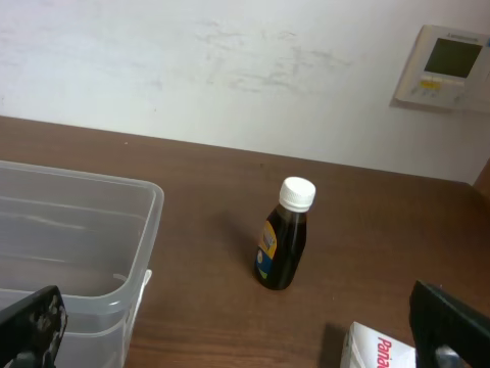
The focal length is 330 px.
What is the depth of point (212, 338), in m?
0.275
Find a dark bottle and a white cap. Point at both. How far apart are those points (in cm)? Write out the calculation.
Dark bottle: at (281, 249), depth ≈ 31.3 cm
White cap: at (299, 189), depth ≈ 29.4 cm
Gap in the image plane ≈ 5.9 cm
Depth gap = 31.3 - 29.4 = 1.9 cm
Straight-line distance = √(gap in the image plane² + depth gap²) = √(5.9² + 1.9²) = 6.2 cm
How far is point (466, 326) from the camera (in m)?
0.068
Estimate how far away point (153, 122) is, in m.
0.616
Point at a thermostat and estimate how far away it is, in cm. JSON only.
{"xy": [444, 75], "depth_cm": 59.3}
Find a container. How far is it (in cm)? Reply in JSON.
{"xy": [15, 228], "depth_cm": 29.6}
